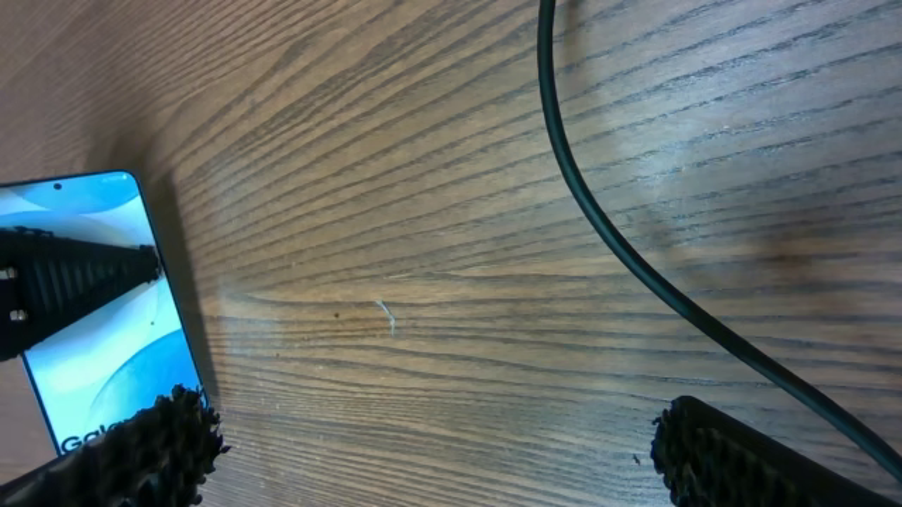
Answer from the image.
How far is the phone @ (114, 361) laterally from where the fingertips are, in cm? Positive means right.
-18.8

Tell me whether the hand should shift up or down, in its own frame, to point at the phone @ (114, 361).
down

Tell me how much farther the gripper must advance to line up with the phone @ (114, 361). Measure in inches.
5.2

